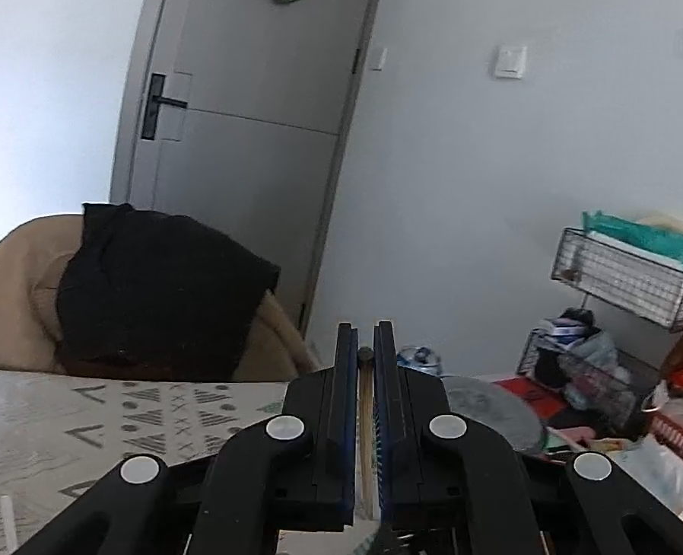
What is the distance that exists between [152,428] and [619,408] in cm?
66.3

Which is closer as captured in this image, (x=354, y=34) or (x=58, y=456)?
(x=58, y=456)

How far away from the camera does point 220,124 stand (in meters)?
1.604

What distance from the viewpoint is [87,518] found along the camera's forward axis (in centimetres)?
5.5

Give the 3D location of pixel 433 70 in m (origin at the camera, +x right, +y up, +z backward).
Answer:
(0.282, 0.633, -1.324)

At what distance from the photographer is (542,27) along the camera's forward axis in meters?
0.935

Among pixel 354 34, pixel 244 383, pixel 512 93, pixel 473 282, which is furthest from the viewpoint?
pixel 354 34

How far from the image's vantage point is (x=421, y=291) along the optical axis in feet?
4.478

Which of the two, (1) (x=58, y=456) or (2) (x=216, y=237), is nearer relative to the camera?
(1) (x=58, y=456)

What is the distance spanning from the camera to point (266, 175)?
1759mm

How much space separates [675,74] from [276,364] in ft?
2.855

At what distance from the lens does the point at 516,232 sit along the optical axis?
1041mm

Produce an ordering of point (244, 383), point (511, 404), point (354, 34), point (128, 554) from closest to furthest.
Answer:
point (128, 554) < point (511, 404) < point (244, 383) < point (354, 34)

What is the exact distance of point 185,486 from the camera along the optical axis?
70mm

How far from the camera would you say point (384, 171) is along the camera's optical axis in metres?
1.564

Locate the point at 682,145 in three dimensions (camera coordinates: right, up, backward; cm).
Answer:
(61.6, 21.8, -65.5)

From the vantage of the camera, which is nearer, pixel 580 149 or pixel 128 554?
pixel 128 554

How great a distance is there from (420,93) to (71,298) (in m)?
1.201

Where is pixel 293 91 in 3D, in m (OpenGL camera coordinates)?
(-0.185, 0.696, -1.666)

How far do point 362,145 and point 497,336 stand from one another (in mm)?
937

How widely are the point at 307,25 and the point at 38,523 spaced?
1.729m

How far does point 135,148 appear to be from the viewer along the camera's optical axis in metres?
1.503

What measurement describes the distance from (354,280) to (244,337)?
1.092 metres
